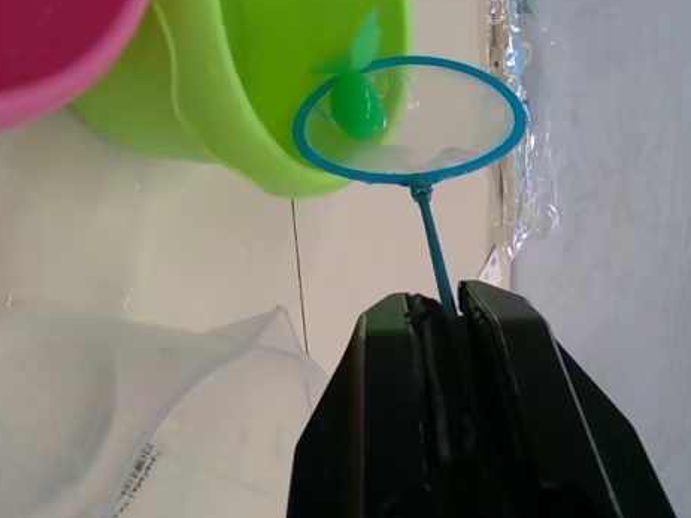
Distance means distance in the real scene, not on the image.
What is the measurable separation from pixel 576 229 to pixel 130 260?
1.814ft

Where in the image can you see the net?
(441, 115)

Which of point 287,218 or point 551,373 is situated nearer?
point 551,373

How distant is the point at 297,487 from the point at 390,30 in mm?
190

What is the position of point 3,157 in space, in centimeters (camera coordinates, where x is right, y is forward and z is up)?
(-10.7, 19.3, 3.2)

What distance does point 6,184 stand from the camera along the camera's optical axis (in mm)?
195

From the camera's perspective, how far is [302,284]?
13.08 inches

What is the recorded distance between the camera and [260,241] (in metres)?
0.301

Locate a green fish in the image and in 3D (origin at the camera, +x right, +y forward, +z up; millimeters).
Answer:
[354, 100], at (3, 185, 49)

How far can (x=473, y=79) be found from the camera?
195 mm

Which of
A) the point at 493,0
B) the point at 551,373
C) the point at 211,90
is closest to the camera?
the point at 551,373

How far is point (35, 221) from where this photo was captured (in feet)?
0.669

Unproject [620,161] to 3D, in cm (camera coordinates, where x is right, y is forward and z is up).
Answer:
(29.1, 60.3, 10.3)

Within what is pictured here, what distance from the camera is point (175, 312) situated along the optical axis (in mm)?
255

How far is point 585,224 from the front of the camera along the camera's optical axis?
65.4cm

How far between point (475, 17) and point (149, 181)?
37.0 centimetres

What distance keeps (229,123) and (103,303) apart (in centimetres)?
9.8

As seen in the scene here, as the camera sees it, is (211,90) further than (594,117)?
No

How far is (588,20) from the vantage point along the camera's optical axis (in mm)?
554
